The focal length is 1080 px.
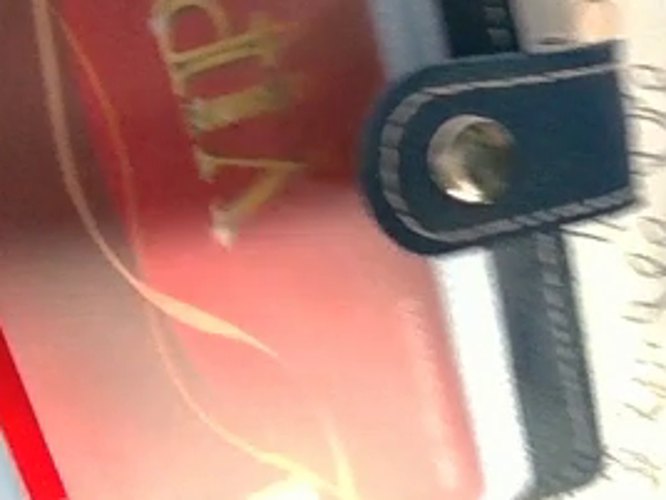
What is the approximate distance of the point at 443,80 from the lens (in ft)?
0.386

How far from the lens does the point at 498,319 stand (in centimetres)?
14.1

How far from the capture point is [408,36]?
12.7 cm

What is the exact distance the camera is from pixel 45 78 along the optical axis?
11.3cm

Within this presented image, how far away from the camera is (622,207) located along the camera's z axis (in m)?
0.134

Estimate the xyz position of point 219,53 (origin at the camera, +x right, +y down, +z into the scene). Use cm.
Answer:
(-1.2, -2.2, 11.8)

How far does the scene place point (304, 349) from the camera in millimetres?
130

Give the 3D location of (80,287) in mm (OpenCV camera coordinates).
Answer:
(-27, 4, 119)

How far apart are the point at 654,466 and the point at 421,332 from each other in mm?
59

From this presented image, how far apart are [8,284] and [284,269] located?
3.1cm

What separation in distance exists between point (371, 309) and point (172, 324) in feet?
0.080

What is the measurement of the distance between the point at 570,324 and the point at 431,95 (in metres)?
0.046

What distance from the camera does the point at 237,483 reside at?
13.1cm

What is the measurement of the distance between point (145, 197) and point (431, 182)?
31 millimetres

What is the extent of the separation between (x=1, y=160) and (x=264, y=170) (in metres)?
0.029

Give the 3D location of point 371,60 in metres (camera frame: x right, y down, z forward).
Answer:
(0.005, -0.022, 0.125)

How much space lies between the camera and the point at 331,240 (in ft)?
0.420

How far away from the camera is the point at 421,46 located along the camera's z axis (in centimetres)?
12.8
